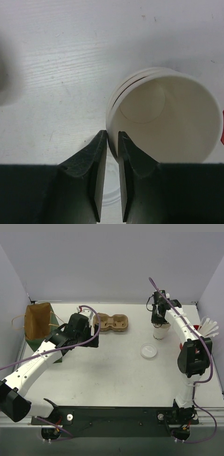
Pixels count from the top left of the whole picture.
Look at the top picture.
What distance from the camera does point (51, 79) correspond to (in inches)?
10.62

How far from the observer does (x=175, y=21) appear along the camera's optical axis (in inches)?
9.80

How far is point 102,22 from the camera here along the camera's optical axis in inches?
9.81

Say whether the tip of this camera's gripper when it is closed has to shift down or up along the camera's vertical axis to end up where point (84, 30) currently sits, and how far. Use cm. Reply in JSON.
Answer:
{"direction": "up", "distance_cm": 13.0}

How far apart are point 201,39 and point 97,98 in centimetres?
17.2

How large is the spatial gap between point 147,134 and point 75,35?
0.166 metres

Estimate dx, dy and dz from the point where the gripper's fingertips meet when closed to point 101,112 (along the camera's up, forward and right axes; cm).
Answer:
(1.8, 13.5, -1.7)

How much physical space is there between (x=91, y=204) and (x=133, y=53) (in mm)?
230

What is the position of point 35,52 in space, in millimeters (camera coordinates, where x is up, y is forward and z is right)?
(84, 259, -108)

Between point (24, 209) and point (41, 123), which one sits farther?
point (41, 123)

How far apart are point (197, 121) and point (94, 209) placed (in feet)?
0.456

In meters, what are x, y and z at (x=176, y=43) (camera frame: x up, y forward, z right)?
(0.097, 0.257, 0.092)

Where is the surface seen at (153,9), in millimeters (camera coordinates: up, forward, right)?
(139, 245, 56)

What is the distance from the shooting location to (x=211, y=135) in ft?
0.521

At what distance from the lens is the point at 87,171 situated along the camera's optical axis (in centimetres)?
6.5

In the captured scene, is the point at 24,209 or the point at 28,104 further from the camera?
the point at 28,104

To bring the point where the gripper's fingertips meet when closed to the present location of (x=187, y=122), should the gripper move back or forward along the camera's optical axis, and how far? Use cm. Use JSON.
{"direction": "forward", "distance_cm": 3.9}

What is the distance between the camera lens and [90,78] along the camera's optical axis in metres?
0.270

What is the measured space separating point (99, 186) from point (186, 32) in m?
0.244

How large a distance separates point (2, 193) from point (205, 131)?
17.0cm

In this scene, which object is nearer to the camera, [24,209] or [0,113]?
[24,209]

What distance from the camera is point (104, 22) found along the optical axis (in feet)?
0.817

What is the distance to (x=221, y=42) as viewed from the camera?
0.257m

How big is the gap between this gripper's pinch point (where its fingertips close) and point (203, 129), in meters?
0.087

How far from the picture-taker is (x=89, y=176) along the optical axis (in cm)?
6.1
